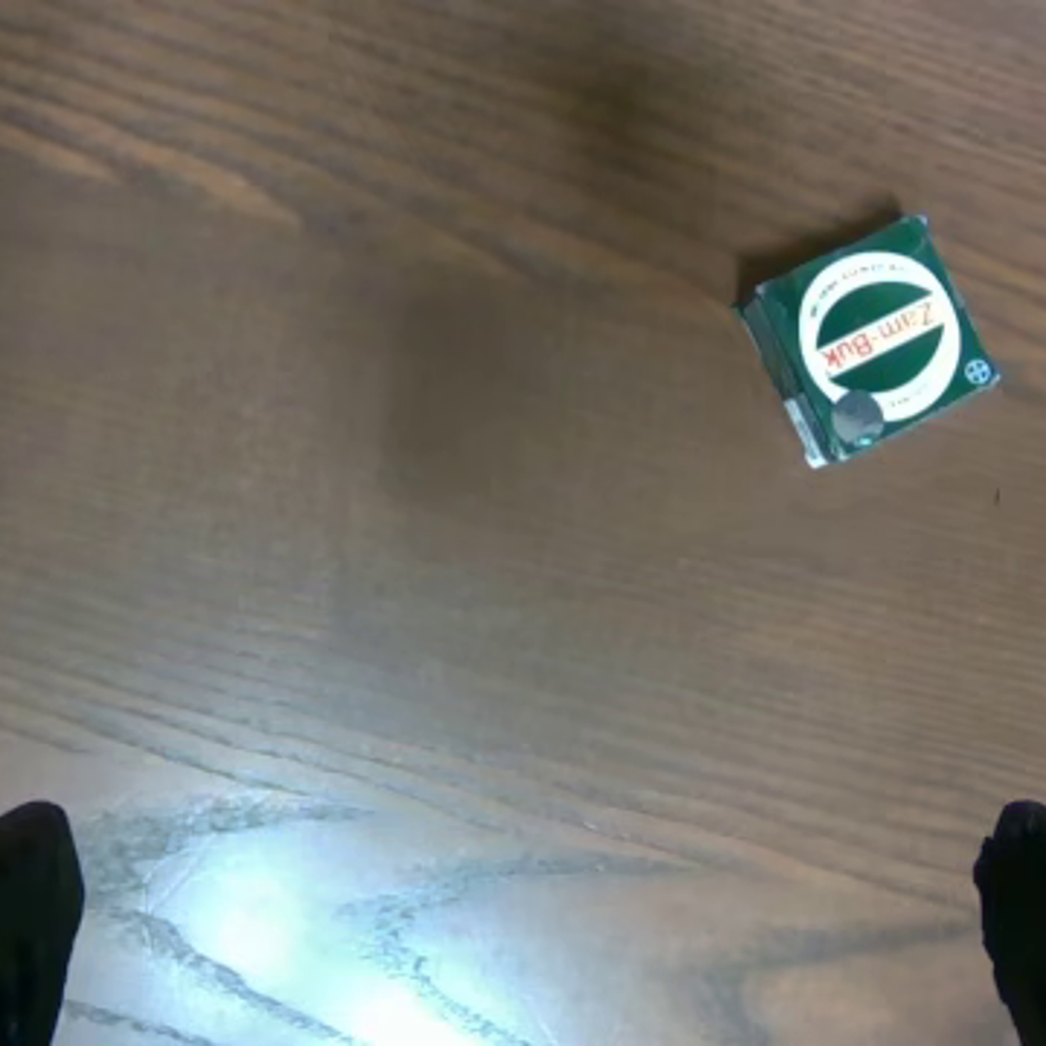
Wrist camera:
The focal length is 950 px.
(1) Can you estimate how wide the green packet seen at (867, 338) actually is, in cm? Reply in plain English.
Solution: The width across the green packet seen at (867, 338) works out to 6.7 cm.
